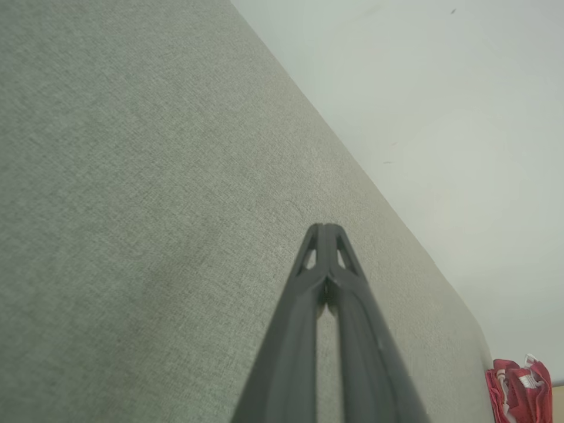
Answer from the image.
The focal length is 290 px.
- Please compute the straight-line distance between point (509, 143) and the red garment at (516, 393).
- 19.4 in
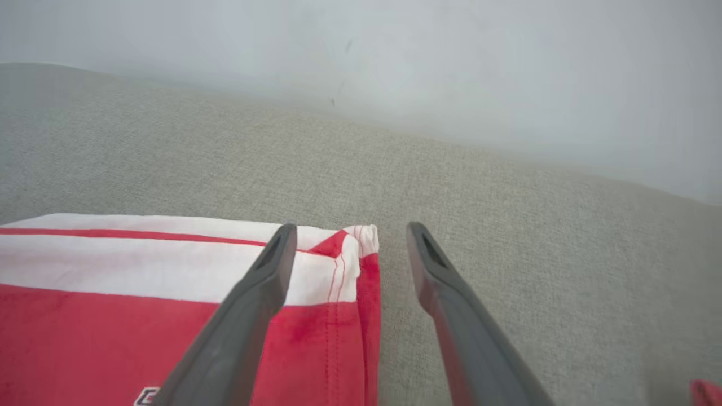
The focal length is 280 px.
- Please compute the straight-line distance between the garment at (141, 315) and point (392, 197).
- 7.0 in
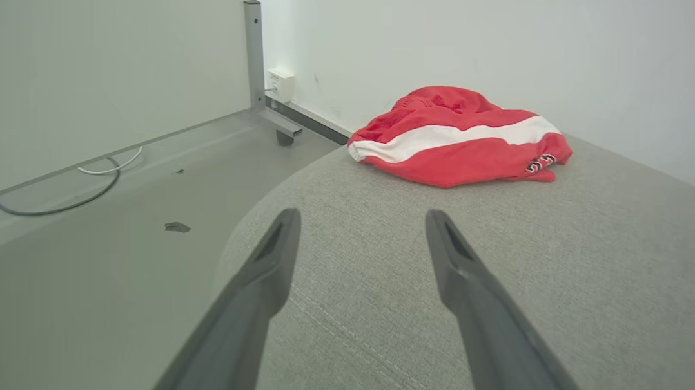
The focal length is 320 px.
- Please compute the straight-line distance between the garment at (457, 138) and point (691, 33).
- 20.3 in
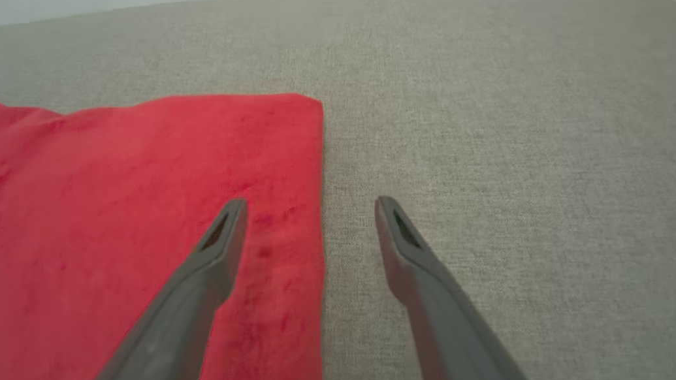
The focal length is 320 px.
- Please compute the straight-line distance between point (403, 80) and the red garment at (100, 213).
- 7.5 in
